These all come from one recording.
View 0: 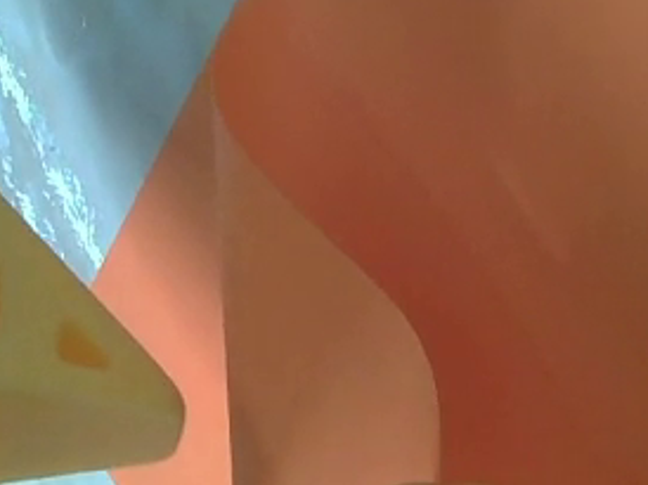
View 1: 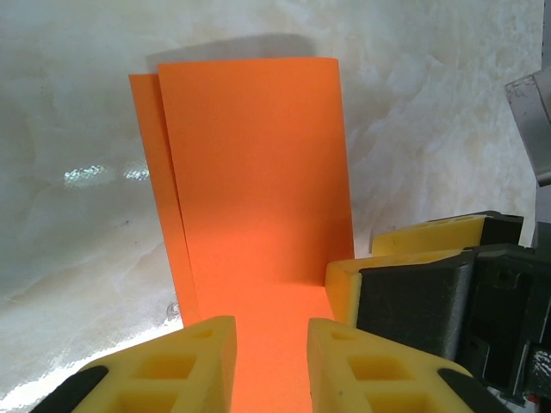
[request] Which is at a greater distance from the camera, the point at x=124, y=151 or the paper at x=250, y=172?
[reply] the paper at x=250, y=172
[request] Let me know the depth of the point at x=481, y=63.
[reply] 284 mm
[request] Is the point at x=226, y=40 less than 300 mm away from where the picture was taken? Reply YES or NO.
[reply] YES
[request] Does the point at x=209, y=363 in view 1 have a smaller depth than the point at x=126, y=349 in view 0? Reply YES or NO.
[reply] YES
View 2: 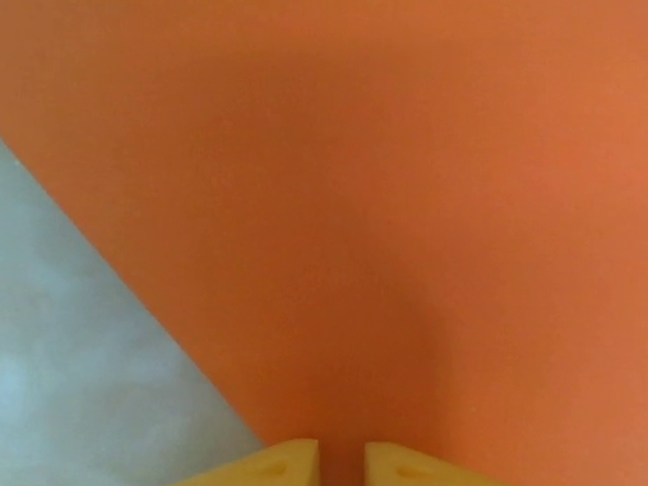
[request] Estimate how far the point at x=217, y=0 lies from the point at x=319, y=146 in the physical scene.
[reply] 24 mm
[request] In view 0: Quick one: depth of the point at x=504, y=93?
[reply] 97 mm
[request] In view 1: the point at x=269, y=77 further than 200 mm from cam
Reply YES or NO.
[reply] NO
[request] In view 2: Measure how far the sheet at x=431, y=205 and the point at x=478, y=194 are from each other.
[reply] 7 mm
